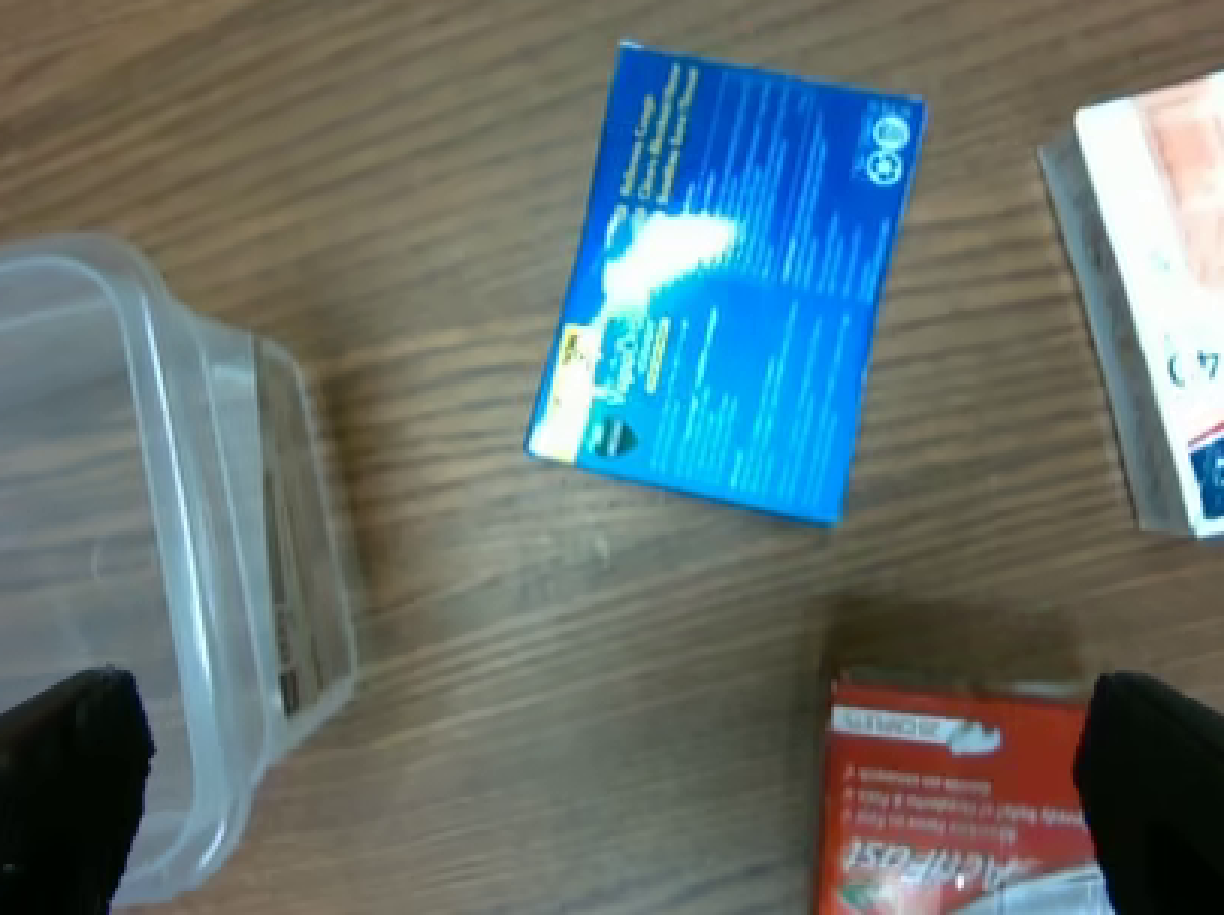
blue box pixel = <726, 282>
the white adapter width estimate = Can't see any white adapter.
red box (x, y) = <956, 795>
